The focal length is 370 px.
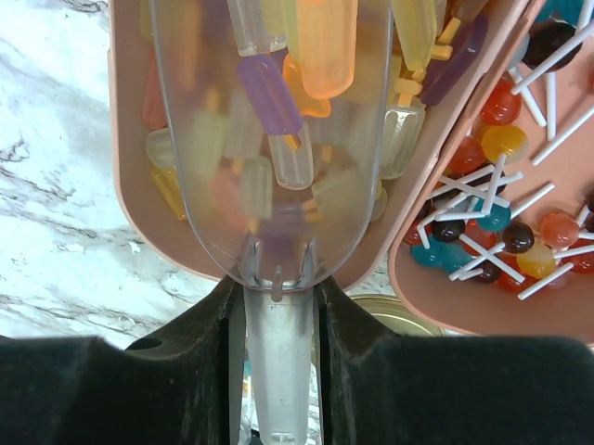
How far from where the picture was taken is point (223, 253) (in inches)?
4.92

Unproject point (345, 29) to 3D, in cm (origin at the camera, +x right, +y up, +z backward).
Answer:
(1.2, 5.1, -9.4)

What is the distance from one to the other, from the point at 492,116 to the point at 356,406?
11.1 cm

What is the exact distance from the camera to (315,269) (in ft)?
0.412

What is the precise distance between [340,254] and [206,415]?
71 millimetres

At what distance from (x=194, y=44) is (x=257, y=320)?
0.089 meters

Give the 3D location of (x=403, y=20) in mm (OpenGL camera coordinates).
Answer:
(28, 55, -97)

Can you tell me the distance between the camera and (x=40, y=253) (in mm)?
232

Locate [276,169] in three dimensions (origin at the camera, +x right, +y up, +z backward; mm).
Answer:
(-8, 19, -121)

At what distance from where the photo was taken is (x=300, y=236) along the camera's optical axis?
0.126 meters

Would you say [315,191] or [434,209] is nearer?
[315,191]

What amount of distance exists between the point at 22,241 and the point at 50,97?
0.370 ft

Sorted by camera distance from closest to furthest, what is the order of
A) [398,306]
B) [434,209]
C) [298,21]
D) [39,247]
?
[298,21], [434,209], [398,306], [39,247]

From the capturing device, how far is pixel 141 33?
11.3 cm

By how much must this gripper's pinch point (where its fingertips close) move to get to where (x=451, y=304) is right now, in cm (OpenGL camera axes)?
(7.2, -1.5, -0.8)

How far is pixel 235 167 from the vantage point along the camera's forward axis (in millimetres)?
121

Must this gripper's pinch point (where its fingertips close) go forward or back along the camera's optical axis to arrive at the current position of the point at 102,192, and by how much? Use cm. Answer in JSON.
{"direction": "forward", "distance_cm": 4.3}

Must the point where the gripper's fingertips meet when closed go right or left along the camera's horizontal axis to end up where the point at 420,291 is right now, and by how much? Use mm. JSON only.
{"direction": "right", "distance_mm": 57}

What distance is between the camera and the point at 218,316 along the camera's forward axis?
9.1 centimetres

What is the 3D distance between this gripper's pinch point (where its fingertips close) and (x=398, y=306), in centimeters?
8.5

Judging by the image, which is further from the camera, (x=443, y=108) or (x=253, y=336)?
(x=253, y=336)

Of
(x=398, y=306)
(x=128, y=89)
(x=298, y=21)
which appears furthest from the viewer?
(x=398, y=306)

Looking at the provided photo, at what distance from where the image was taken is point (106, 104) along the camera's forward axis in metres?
0.161

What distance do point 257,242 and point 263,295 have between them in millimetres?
18

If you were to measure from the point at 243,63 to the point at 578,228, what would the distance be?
0.471ft

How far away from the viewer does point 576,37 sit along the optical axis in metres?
0.102
